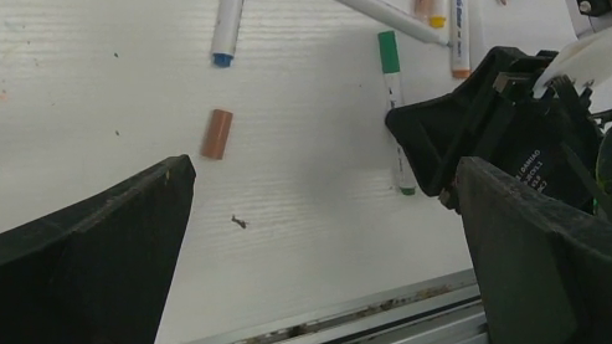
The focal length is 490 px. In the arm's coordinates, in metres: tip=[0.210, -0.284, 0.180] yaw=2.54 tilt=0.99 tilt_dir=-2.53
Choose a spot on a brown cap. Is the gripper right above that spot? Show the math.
Brown cap: at (217, 132)
Where the gripper would land: (209, 143)
Gap right in the picture ≈ 0.004 m
Gap up in the picture ≈ 0.006 m
Picture right, in the arm's axes = (cos(yaw), sin(yaw)) = (cos(2.54), sin(2.54)) = (-0.824, 0.566)
Picture up, in the arm's axes = (-sin(yaw), cos(yaw)) = (-0.566, -0.824)
Move = gap right × picture right + gap up × picture up = 0.004 × (-0.824, 0.566) + 0.006 × (-0.566, -0.824) = (-0.007, -0.003) m
Target = tip + move = (0.210, -0.284) + (-0.007, -0.003) = (0.203, -0.287) m
Distance to move = √((-0.007)² + (-0.003)²) = 0.008 m
Lined up (within 0.02 m)? 0.008 < 0.02, so yes
